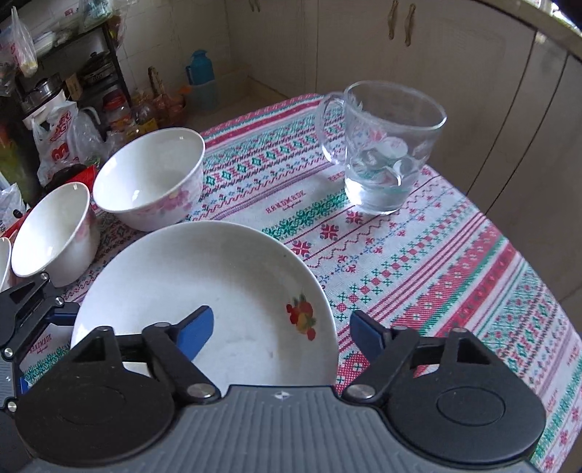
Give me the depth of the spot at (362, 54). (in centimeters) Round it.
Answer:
I'd say 70 cm.
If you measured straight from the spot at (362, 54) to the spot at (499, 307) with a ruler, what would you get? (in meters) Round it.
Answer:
About 0.88 m apart.
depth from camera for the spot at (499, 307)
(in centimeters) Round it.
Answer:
That's 17 cm.
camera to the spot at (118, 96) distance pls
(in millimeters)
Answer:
1040 mm from the camera.
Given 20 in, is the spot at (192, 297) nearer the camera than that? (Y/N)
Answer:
Y.
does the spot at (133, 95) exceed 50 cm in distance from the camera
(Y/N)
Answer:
Y.
